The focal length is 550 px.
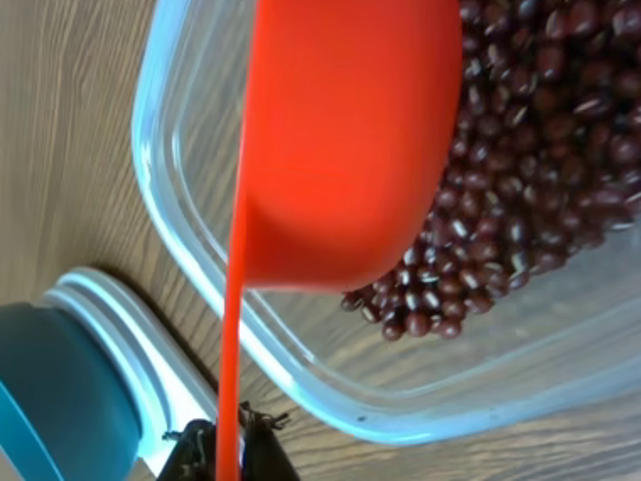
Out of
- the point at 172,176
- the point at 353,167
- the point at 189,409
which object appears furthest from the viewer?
the point at 189,409

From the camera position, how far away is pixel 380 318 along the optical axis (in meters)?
0.166

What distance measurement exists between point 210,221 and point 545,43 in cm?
18.4

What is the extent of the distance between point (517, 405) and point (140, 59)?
220 mm

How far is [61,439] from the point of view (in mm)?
285

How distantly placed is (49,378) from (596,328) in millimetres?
269

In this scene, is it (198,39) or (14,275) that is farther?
(14,275)

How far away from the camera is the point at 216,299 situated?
0.160 m

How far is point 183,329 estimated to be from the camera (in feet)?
1.114

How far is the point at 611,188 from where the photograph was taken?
12.6cm

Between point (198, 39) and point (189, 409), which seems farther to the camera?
point (189, 409)

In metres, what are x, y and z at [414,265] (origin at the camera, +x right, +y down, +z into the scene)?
(0.025, 0.007, 0.156)

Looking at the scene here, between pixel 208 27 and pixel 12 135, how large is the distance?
32.4 cm

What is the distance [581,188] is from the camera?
0.130 meters

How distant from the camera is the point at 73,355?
31.3 cm

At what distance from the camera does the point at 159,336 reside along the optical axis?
1.103 feet

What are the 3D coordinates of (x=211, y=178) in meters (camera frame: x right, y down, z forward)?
(-0.052, -0.030, 0.257)

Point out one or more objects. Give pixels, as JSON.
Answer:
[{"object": "orange scoop", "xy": [348, 108]}]
